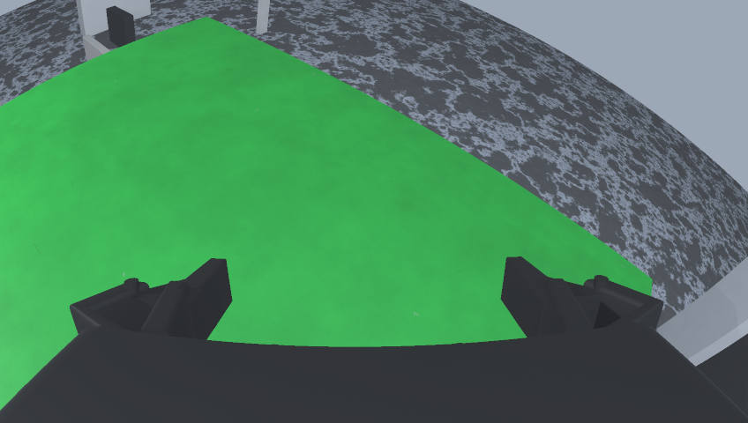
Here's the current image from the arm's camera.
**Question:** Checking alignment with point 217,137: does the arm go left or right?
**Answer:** left

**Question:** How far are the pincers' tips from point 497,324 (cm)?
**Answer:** about 16.9 centimeters

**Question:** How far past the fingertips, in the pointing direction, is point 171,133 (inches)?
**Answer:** about 8.2 inches

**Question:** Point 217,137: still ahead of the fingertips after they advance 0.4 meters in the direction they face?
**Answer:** no

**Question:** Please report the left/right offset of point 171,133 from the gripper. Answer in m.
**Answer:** 0.178 meters left

